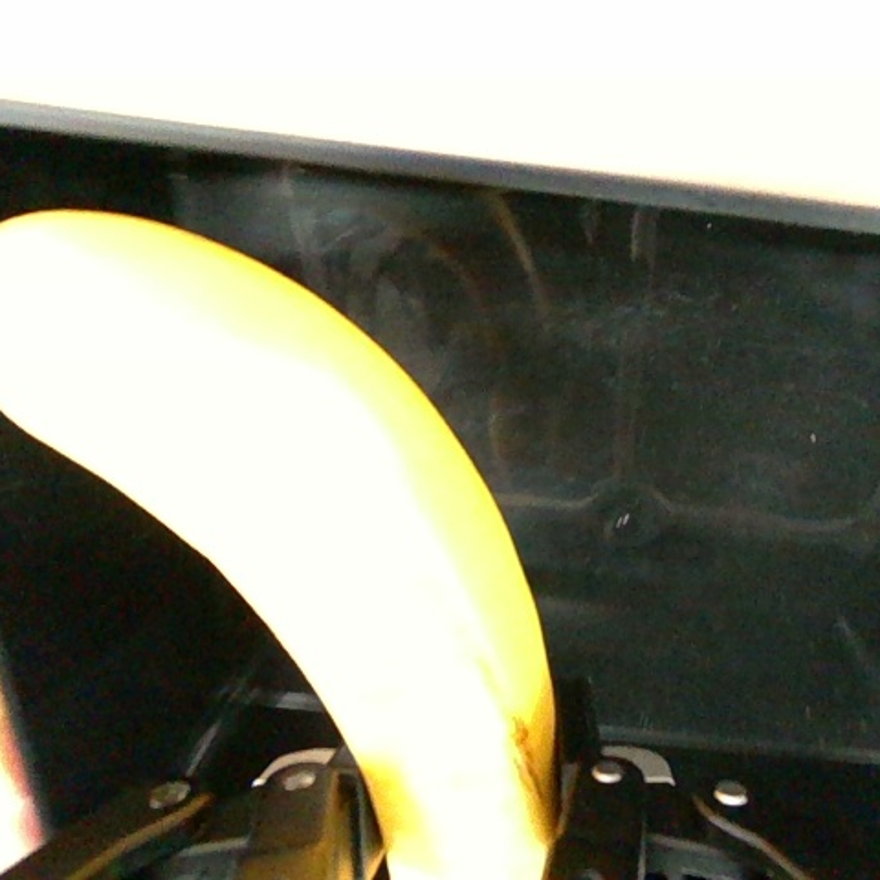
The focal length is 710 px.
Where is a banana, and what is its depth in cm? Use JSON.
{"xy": [307, 516], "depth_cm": 9.5}
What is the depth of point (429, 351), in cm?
22.8
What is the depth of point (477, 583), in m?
0.103
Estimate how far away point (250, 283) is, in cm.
9.7
